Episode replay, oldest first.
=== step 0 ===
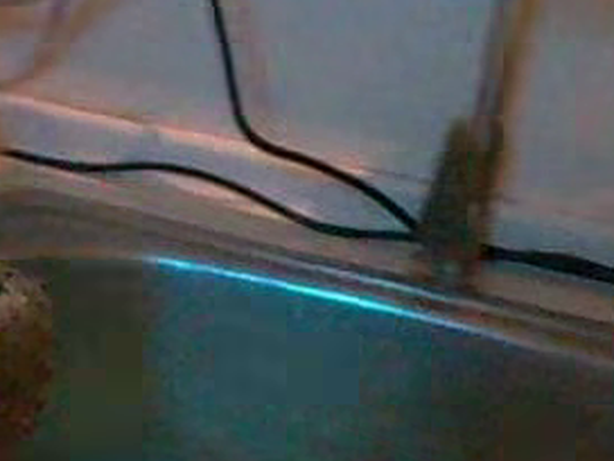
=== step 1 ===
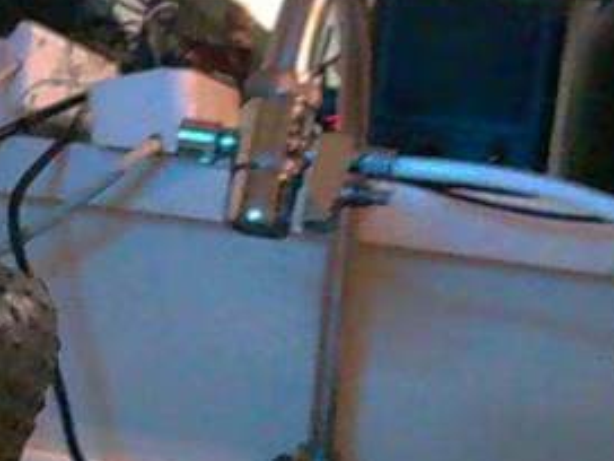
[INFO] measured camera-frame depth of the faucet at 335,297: 18.1 inches
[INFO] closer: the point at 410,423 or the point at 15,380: The point at 15,380
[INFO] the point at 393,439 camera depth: 20.2 inches
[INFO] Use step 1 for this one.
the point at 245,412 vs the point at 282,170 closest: The point at 282,170
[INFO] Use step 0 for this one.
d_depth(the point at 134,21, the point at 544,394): 3.6 inches
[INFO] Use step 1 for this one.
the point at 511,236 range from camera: 18.9 inches
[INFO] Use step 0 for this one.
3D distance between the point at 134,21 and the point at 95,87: 2.0 inches
